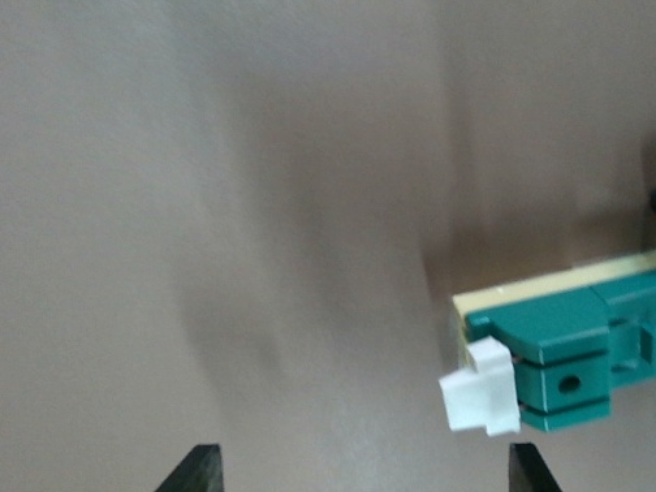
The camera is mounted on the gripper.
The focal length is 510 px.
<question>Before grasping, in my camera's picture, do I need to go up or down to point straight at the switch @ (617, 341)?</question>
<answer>up</answer>
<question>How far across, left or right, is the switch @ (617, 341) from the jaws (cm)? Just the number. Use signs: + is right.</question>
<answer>9.7</answer>
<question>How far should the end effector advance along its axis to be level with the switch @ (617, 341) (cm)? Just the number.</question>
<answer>3.6</answer>
